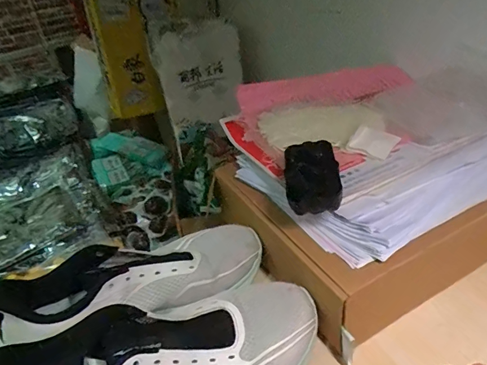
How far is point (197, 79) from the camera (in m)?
0.943
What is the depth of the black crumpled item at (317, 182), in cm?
39.6
